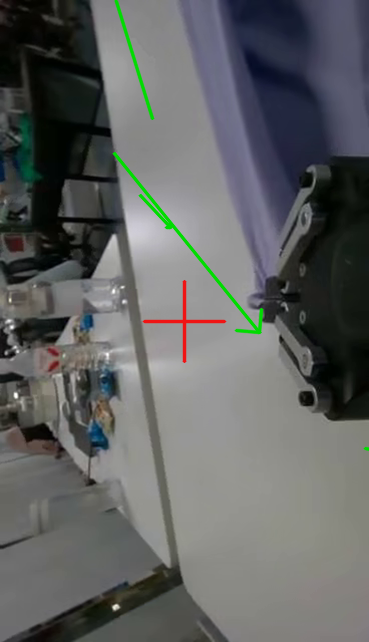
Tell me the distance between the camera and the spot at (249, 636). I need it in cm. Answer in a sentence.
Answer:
In camera coordinates, the spot at (249, 636) has a depth of 34 cm.
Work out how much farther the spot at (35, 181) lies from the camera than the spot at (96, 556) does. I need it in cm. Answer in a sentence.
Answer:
Relative to the camera, the spot at (35, 181) is deeper than the spot at (96, 556) by 40 cm.
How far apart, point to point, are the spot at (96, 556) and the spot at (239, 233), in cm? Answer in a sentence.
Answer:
In the real scene, the spot at (96, 556) and the spot at (239, 233) are separated by 234 cm, point to point.
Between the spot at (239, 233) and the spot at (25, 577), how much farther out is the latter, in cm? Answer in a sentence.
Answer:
With the spot at (239, 233) set to zero depth, the spot at (25, 577) sits at 158 cm.
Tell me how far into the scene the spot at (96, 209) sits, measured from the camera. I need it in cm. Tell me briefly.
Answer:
The scene depth at the spot at (96, 209) is 364 cm.
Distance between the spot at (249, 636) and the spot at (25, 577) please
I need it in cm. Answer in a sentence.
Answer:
Measured in 3D, the distance from the spot at (249, 636) to the spot at (25, 577) is 218 cm.
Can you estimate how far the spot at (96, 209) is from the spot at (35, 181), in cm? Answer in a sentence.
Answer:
The estimated distance from the spot at (96, 209) to the spot at (35, 181) is 127 cm.
